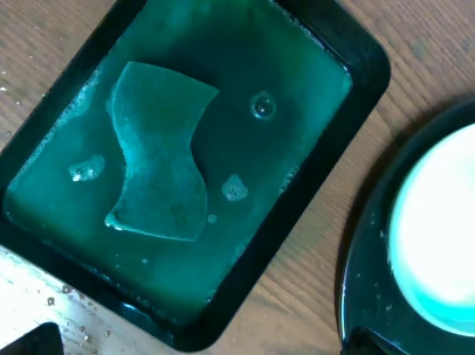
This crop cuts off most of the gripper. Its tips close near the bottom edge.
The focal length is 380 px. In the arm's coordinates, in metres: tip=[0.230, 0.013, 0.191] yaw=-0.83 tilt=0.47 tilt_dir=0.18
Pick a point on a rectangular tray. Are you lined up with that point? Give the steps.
Rectangular tray: pixel (324, 18)
Spot straight below the gripper: (133, 238)
Error right in the picture ≈ 0.144 m
Error up in the picture ≈ 0.171 m
Picture right, in the arm's axes = (cos(yaw), sin(yaw)) = (cos(-0.83), sin(-0.83)) = (0.675, -0.738)
Picture up, in the arm's axes = (-sin(yaw), cos(yaw)) = (0.738, 0.675)
Move = error right · picture right + error up · picture up = 0.144 · (0.675, -0.738) + 0.171 · (0.738, 0.675) = (0.223, 0.009) m
Target = tip + move = (0.230, 0.013) + (0.223, 0.009) = (0.453, 0.022) m
Distance to move = √(0.223² + 0.009²) = 0.223 m
Lined up (within 0.02 m)? 0.223 ≥ 0.02, so no
